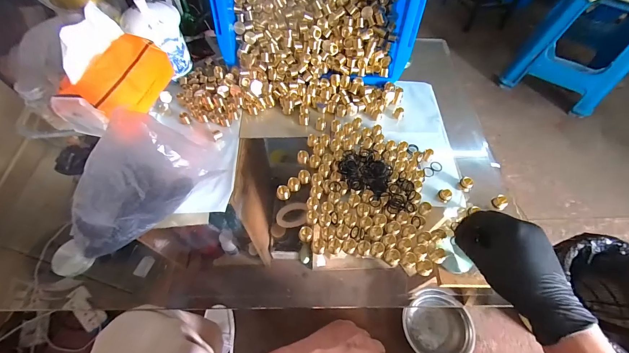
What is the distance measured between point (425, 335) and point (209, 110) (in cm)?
79.8

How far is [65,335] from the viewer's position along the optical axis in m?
0.766

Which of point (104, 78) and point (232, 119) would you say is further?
point (232, 119)

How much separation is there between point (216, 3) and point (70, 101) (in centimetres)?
27.3

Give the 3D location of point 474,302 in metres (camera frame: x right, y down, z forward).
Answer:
(0.458, 0.361, 0.789)

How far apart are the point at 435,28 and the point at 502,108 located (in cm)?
53.7

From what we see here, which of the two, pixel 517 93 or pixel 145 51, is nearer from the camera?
pixel 145 51

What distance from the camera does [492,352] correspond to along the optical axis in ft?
2.465

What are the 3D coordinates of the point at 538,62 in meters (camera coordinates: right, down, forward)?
(0.945, -0.480, 1.165)

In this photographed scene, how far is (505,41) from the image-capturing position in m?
1.391

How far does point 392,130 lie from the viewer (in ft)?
1.726

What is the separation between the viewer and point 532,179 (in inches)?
40.93

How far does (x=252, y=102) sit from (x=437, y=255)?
1.342ft

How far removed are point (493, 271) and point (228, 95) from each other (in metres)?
0.506

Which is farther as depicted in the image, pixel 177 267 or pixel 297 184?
pixel 177 267

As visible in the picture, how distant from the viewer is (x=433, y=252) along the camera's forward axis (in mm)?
391

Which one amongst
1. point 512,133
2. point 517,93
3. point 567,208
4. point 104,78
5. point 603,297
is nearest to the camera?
point 104,78

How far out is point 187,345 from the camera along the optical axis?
0.351 m

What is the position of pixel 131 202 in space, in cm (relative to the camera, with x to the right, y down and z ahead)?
(-21.9, 3.1, 33.2)

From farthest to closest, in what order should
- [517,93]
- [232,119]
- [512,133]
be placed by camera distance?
[517,93], [512,133], [232,119]

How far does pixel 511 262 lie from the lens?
311 mm

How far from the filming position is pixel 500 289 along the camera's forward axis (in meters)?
0.317

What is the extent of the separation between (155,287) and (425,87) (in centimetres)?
89.7
